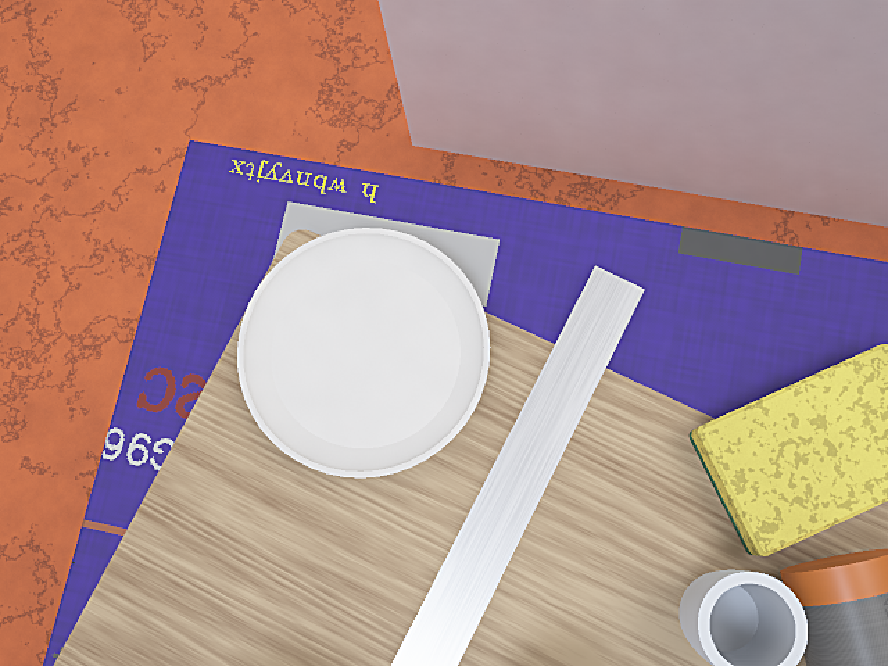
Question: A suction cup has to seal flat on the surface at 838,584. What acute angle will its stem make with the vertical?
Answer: 22 degrees

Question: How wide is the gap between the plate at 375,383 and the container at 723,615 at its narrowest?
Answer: 13.3 centimetres

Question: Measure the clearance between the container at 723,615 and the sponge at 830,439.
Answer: 1.0 centimetres

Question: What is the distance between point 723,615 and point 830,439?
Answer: 10.0 centimetres

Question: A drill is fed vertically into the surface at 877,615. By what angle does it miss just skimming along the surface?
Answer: 86 degrees

